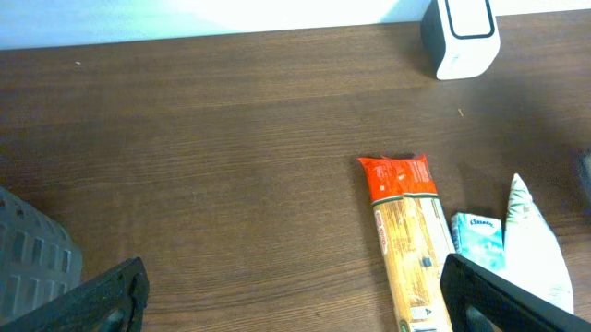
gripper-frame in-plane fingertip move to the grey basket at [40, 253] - 21.6 cm to the left, 10.4 cm down.
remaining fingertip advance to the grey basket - 12.1 cm.
